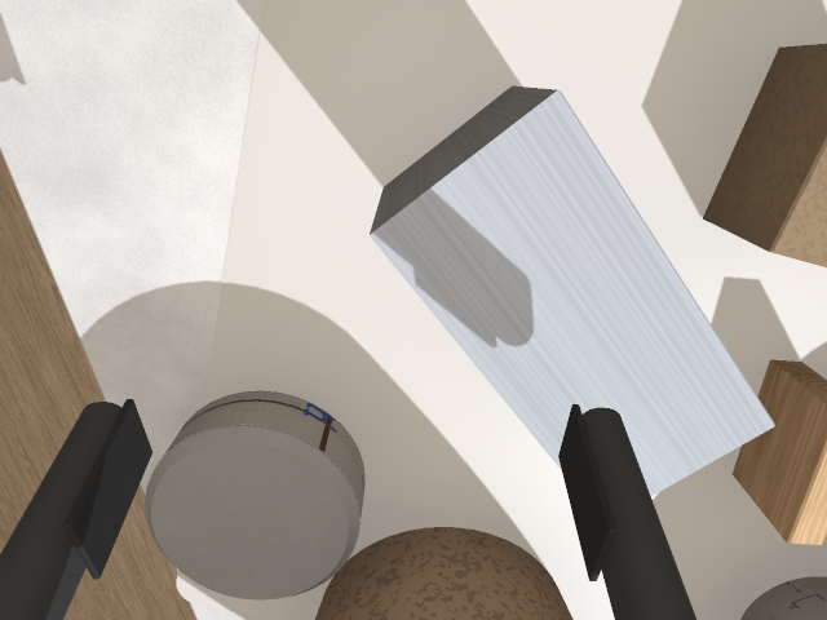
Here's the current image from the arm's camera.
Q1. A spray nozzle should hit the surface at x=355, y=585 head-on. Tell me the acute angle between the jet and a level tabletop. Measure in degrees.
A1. 7

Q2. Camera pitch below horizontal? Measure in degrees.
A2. 69

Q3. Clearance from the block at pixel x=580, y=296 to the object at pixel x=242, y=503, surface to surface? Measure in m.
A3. 0.076

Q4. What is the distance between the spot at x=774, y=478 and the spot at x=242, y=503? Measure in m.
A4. 0.208

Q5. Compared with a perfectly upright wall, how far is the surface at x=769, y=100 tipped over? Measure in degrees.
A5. 0

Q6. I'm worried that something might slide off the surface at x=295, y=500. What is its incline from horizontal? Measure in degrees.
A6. 0

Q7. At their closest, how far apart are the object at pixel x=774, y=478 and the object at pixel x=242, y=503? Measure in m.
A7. 0.162

